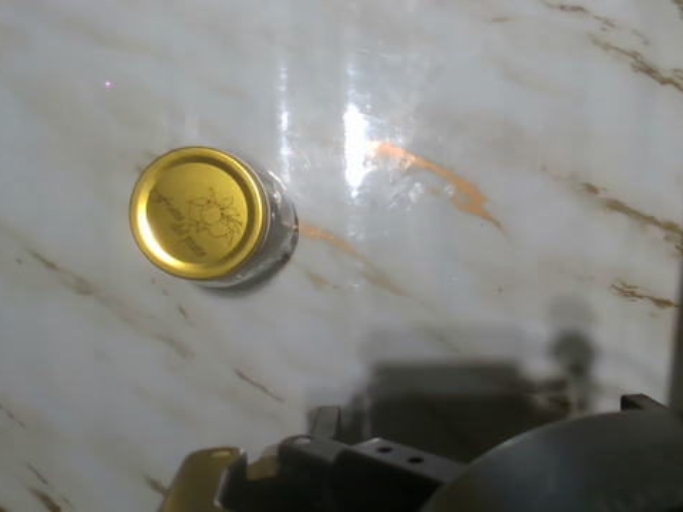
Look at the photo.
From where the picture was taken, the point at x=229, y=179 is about 0.339 m away.
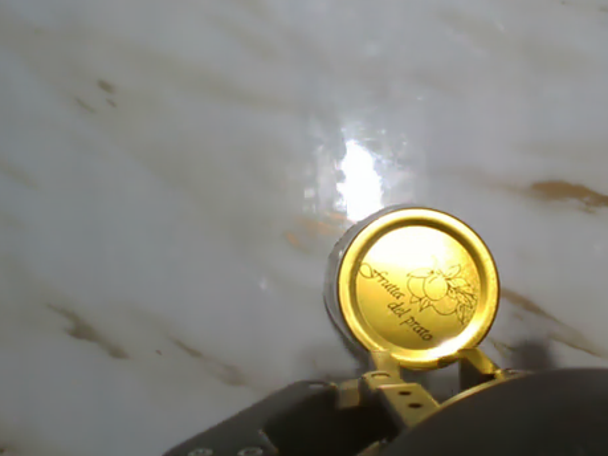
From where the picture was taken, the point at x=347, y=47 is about 0.358 m away.
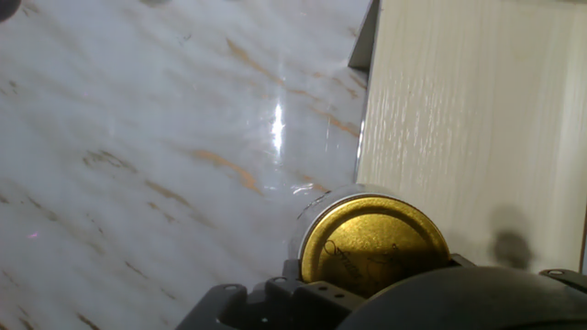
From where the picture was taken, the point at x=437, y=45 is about 0.301 m away.
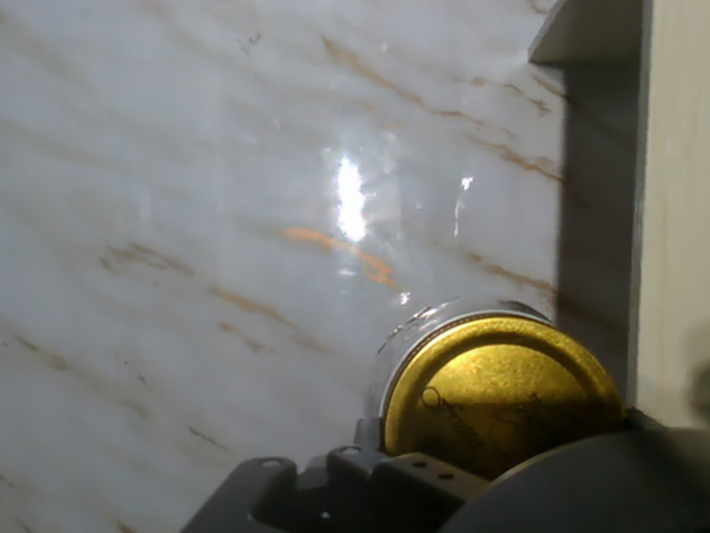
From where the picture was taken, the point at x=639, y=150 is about 0.276 m away.
